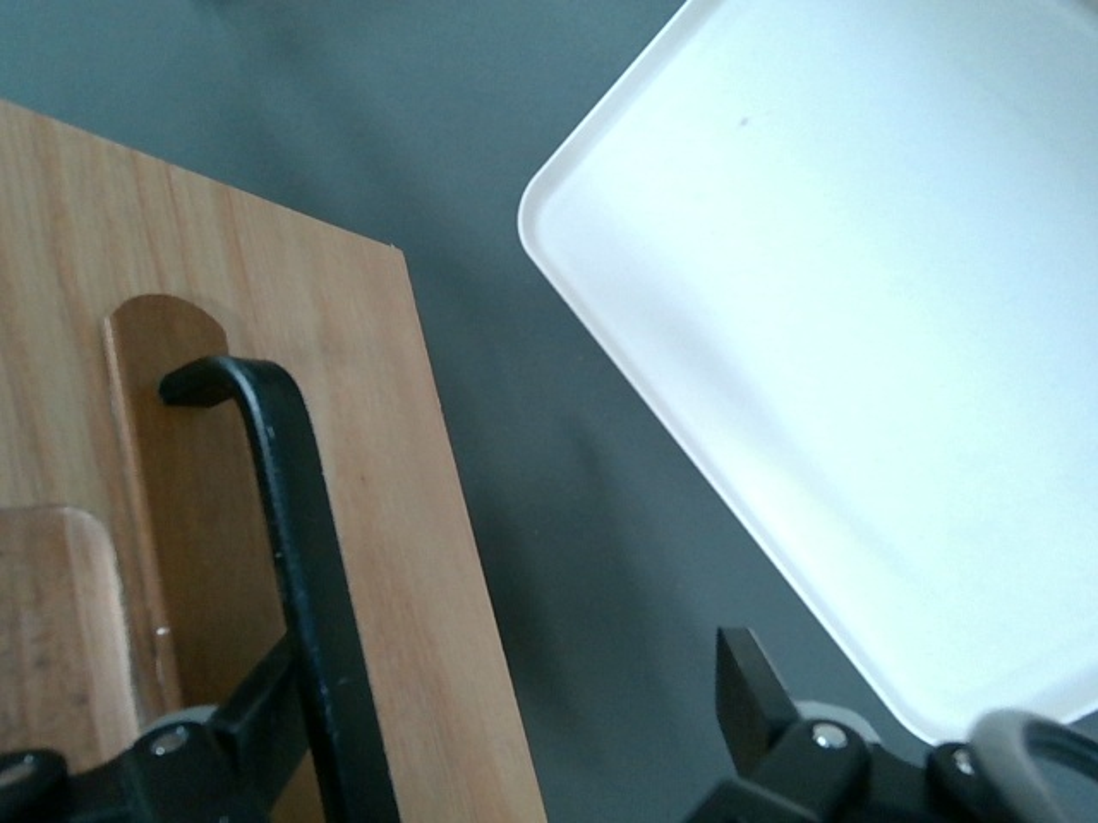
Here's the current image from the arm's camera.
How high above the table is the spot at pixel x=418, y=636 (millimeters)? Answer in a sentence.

The spot at pixel x=418, y=636 is 202 mm above the table.

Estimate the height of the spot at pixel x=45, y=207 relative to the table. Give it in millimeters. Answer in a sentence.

The spot at pixel x=45, y=207 is 277 mm above the table.

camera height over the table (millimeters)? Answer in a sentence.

The lens's height over the table is 364 mm.

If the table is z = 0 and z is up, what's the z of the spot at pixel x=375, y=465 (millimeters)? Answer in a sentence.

Relative to the table, the height of the spot at pixel x=375, y=465 is 198 mm.

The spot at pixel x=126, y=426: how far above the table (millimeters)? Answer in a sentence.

Relative to the table, the height of the spot at pixel x=126, y=426 is 275 mm.

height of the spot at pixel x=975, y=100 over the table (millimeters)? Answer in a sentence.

Measured up from the table, the spot at pixel x=975, y=100 is at 0 mm.

